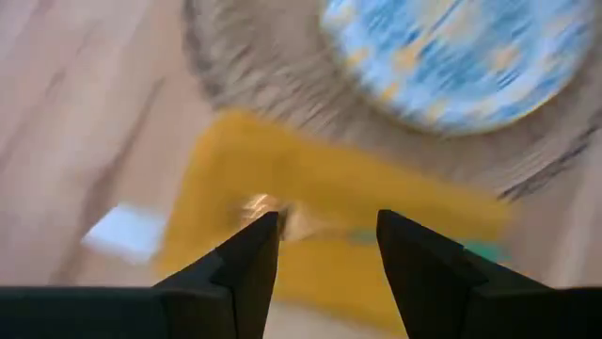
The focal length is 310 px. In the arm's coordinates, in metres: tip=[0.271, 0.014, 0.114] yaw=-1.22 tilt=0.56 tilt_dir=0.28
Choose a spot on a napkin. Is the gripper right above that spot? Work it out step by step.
Napkin: at (310, 188)
Where the gripper would land: (311, 231)
Offset right in the image ~ -0.001 m
Offset up in the image ~ 0.030 m
Image right, in the arm's axes = (cos(yaw), sin(yaw)) = (cos(-1.22), sin(-1.22)) = (0.344, -0.939)
Image up, in the arm's axes = (-sin(yaw), cos(yaw)) = (0.939, 0.344)
Move = offset right * image right + offset up * image up = -0.001 * (0.344, -0.939) + 0.030 * (0.939, 0.344) = (0.028, 0.011) m
Target = tip + move = (0.271, 0.014) + (0.028, 0.011) = (0.299, 0.025) m
Length of the move = sqrt(0.028**2 + 0.011**2) = 0.030 m
Lined up (within 0.02 m)? 0.030 >= 0.02, so no
